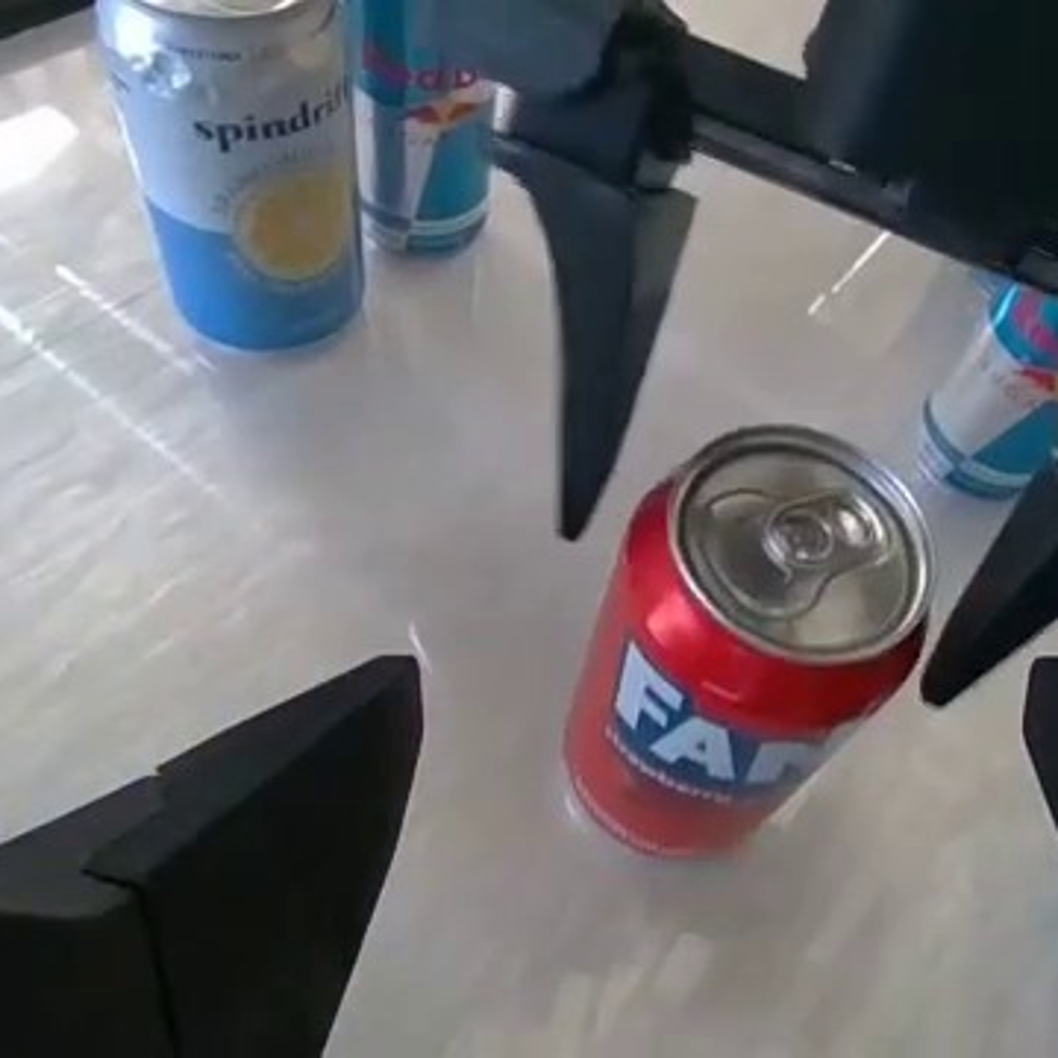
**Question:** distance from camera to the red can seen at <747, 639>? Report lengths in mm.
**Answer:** 175

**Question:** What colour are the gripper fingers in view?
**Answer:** The gripper fingers are black.

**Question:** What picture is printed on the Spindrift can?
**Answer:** A round yellow citrus slice

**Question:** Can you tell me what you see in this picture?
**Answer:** Black gripper fingers are around a red strawberry soda can on a shiny pale surface, with a Spindrift can and two blue-and-silver Red Bull cans behind it.

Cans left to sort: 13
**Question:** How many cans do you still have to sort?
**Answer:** 13 cans

